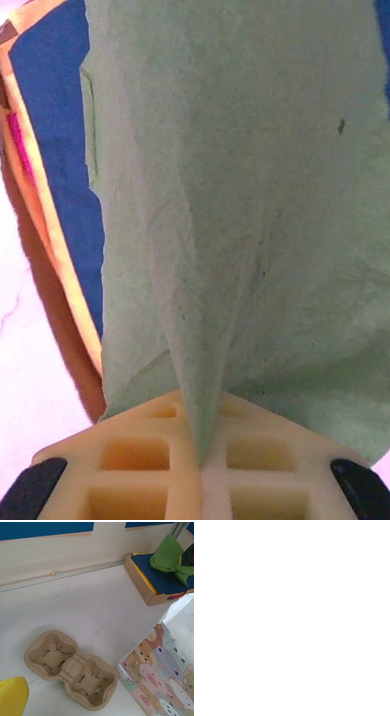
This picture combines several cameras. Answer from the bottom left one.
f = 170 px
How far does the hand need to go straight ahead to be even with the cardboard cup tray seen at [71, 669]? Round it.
0.21 m forward.
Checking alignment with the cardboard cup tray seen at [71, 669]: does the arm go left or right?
I'd say left.
